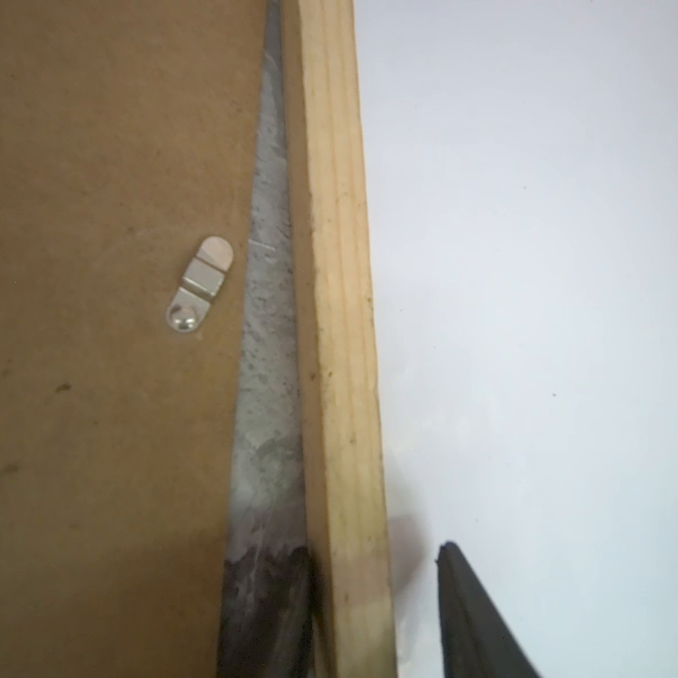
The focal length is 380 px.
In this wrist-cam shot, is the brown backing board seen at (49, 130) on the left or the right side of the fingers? left
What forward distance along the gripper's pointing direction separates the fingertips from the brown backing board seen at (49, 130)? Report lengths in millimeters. approx. 34mm
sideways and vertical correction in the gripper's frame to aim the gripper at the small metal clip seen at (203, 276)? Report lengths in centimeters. 4.1cm left, 6.0cm up
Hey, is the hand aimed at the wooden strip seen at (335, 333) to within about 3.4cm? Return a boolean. false
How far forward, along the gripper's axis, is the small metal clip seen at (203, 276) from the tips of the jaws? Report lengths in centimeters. approx. 3.0cm
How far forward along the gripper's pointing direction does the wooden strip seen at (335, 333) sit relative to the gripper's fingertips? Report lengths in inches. approx. 0.6in
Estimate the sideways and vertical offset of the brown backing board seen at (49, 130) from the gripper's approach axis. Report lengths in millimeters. 70mm left, 90mm up
